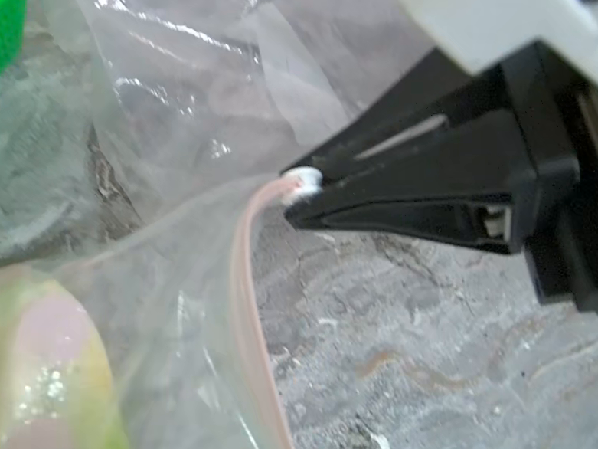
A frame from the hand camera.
Is it pixel <409, 411> or pixel <553, 354> that's closer to the camera?
=> pixel <409, 411>
Is it pixel <95, 212> or pixel <411, 113> that's closer to the camera?
=> pixel <411, 113>
Is it pixel <504, 196> or pixel <453, 408> that's closer to the camera?
=> pixel <504, 196>
Tell me the distance from the viewpoint to pixel <512, 217>.
=> 16.9 cm
Not the pixel distance, the real one: how far is pixel <504, 196> from pixel <453, 408>?
=> 18.3 cm
Could you work out the distance between pixel <409, 411> and pixel <553, 354>?
=> 10.7 cm
